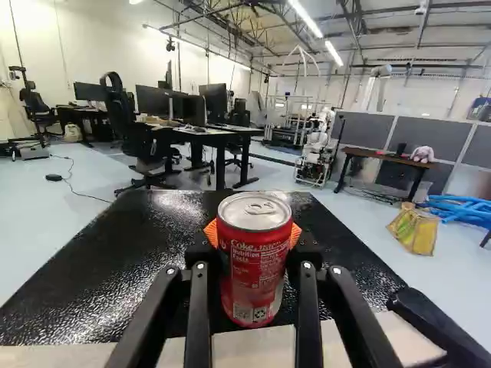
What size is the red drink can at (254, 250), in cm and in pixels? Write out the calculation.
True span ≈ 11.6 cm
Edges: (254, 192), (254, 327)
Span in pixels = 327 - 192 = 135 px
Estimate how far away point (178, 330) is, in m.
0.18
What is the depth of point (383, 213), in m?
2.35
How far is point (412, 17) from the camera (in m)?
4.98
